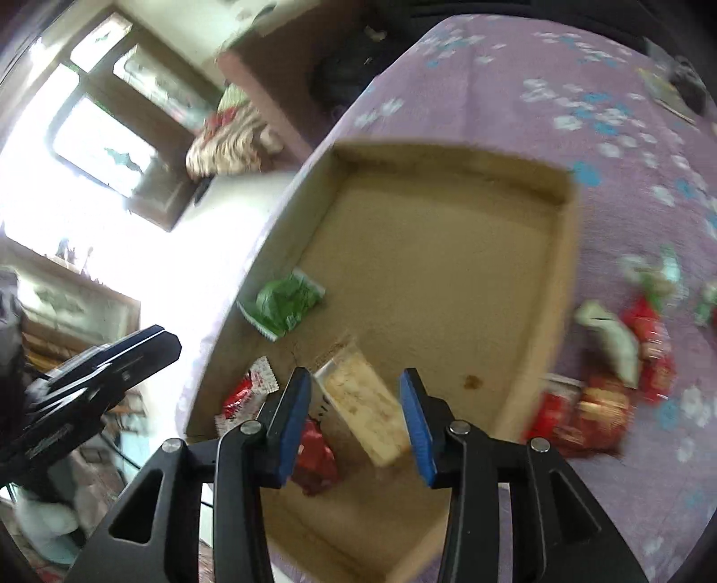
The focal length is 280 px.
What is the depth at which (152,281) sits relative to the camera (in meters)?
2.193

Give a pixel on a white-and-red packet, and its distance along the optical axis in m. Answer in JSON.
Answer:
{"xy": [249, 393], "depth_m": 0.199}

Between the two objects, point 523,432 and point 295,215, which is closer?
point 523,432

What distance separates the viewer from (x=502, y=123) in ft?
0.629

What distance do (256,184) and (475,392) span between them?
199.7 cm

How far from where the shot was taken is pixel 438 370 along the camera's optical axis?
161mm

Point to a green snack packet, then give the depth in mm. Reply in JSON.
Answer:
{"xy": [287, 305], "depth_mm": 212}

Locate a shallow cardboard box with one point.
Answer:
(563, 287)

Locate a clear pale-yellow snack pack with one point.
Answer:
(363, 408)

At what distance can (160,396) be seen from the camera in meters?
1.586

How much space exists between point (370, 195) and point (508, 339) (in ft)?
0.529

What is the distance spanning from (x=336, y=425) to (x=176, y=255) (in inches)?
98.40

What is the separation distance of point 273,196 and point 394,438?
170.7cm

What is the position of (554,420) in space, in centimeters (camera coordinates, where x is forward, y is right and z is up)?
(12.0, 11.7, -6.9)

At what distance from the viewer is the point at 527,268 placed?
15.3 centimetres

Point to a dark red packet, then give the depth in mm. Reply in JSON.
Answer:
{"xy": [316, 458], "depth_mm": 161}

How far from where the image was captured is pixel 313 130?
3.743 ft

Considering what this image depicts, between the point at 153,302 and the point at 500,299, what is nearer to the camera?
the point at 500,299

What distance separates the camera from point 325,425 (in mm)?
180

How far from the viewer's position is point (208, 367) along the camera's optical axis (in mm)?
211

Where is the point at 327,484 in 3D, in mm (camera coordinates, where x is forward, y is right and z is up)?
(161, -19, -125)
